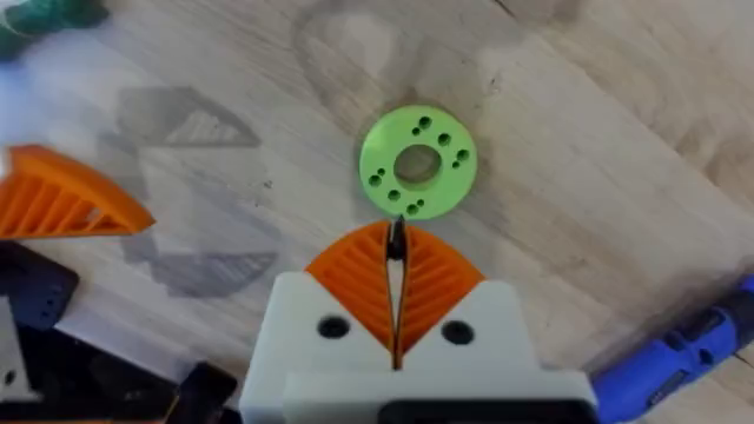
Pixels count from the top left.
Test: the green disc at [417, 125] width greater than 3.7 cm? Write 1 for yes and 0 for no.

1

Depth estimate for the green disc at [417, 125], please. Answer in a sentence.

Measured from the camera, the green disc at [417, 125] is 30.9 cm away.

